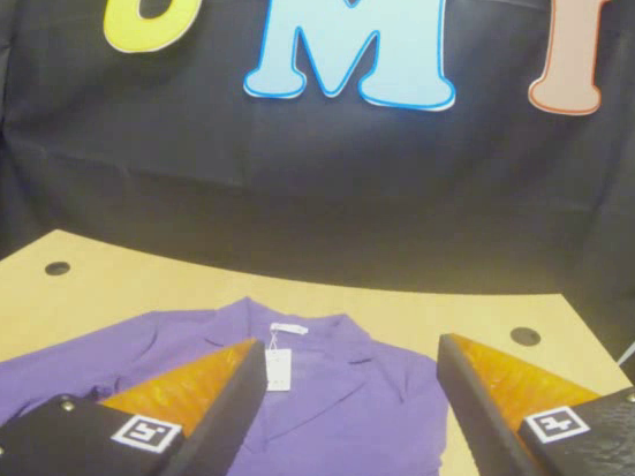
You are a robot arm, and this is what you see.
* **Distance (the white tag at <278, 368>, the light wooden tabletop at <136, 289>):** 0.29 meters
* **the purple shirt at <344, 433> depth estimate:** 0.35 meters
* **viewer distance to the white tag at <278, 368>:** 0.45 meters
